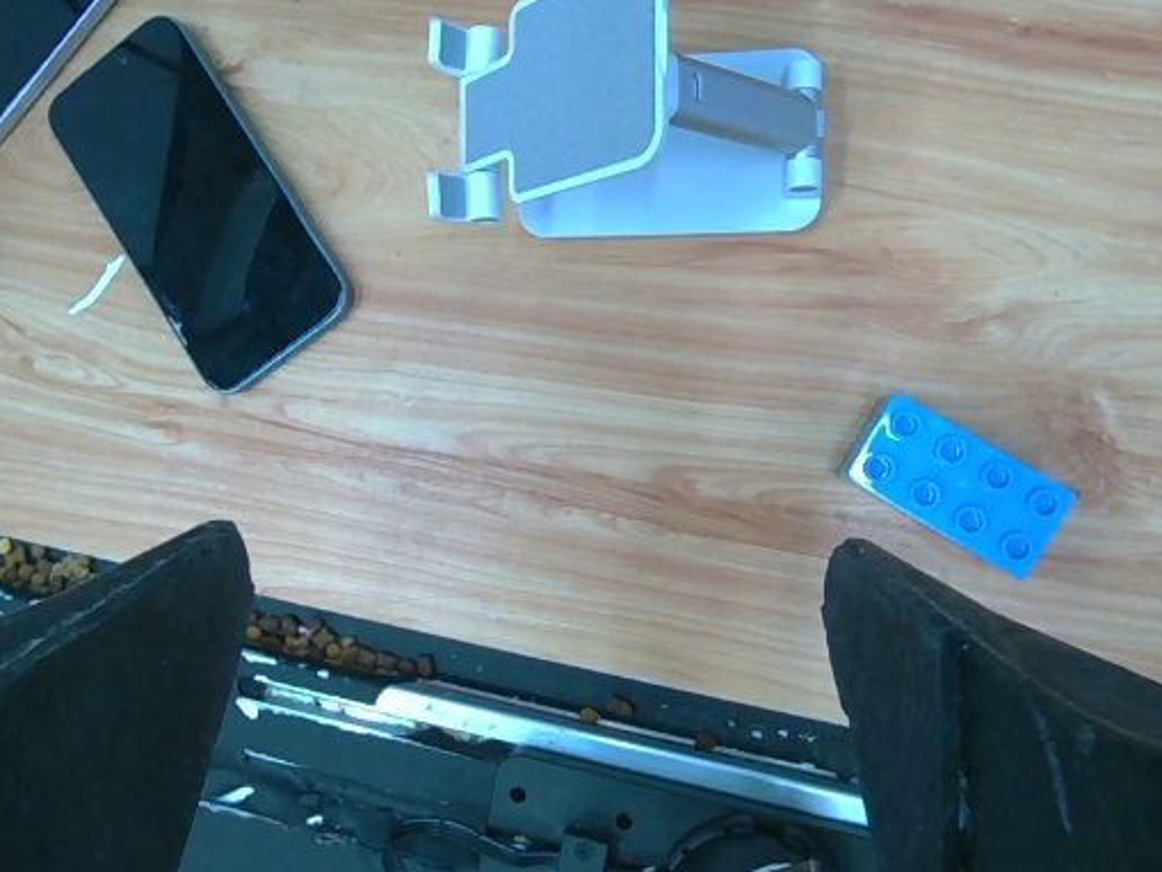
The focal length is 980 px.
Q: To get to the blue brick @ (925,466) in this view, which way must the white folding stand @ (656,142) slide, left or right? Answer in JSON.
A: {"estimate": "right"}
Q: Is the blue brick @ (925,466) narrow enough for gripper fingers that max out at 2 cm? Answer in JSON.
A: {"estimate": false}
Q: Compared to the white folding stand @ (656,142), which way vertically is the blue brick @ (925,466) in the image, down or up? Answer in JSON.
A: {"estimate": "down"}
